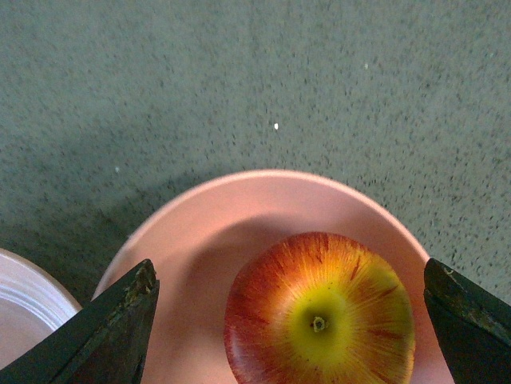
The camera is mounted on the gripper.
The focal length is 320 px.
Which way, left or right, is the correct direction to pan the camera to centre the plate @ 36,304?
1) left 2) right
1) left
If one sentence says the plate @ 36,304 is not left of centre and another says the plate @ 36,304 is not right of centre, which sentence is wrong, the first or the second?
1) the second 2) the first
2) the first
